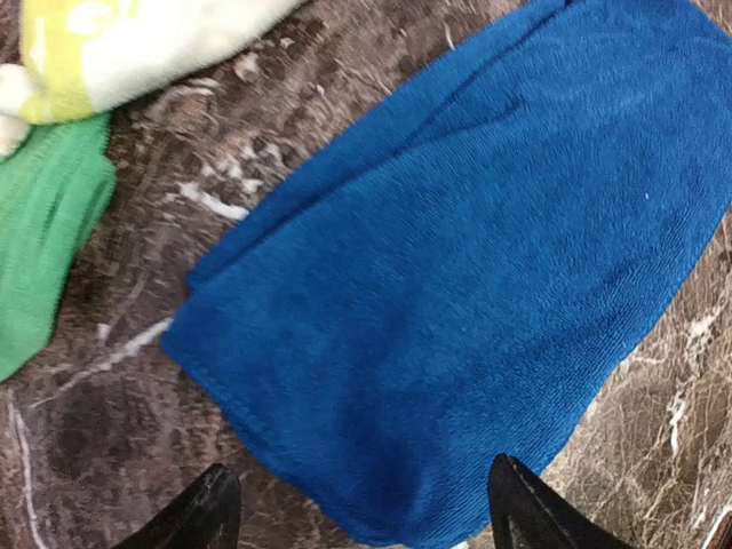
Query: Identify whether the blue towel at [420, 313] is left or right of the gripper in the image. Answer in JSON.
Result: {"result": "right"}
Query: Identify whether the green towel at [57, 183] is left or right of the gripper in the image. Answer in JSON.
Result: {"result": "left"}
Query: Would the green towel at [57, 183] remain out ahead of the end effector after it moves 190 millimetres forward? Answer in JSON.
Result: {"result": false}
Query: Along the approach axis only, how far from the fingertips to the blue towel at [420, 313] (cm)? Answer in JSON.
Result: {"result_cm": 6}
